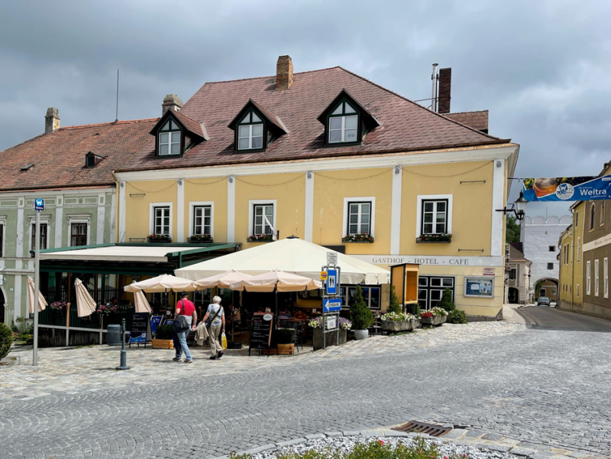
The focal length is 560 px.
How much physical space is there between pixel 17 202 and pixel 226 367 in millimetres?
21241

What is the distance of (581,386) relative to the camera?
979 cm

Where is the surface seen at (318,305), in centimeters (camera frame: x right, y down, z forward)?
(52, 297, 2190)

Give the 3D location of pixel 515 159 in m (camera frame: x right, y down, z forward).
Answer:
(8.36, -2.78, 22.34)

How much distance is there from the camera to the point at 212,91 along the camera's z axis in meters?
30.2

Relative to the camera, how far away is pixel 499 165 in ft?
65.6

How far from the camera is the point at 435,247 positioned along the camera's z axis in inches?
823

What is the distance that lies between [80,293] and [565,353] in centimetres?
1453

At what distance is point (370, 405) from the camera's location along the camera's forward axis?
336 inches

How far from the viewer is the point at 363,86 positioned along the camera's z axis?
25943 mm

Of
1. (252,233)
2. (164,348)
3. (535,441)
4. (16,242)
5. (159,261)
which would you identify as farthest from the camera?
(16,242)

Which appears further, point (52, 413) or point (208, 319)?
point (208, 319)

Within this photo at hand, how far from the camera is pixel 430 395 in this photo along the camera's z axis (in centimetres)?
910

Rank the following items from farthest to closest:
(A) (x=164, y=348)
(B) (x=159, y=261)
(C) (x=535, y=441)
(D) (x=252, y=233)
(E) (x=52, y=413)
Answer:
(D) (x=252, y=233) → (B) (x=159, y=261) → (A) (x=164, y=348) → (E) (x=52, y=413) → (C) (x=535, y=441)

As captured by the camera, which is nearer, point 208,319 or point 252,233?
point 208,319

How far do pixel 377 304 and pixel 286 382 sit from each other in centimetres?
1161

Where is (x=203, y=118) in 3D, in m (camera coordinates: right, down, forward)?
(-5.17, -5.63, 28.28)

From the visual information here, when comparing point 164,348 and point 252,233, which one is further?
point 252,233

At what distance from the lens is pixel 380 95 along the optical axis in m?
25.2

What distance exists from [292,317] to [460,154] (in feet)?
29.0

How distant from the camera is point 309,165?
22832 mm

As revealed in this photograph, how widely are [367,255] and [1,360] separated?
13.0m

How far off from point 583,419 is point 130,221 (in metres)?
22.5
